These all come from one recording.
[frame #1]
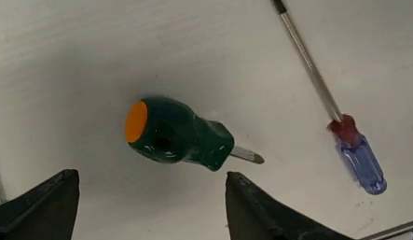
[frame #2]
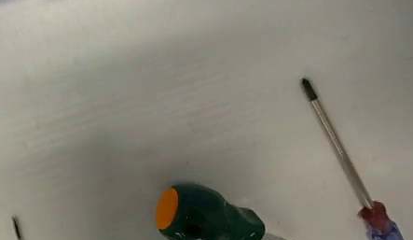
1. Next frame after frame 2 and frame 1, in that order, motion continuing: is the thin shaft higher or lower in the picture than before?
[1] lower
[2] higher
2
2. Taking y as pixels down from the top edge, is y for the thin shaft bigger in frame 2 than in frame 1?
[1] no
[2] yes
2
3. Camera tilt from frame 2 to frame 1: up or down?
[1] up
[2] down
2
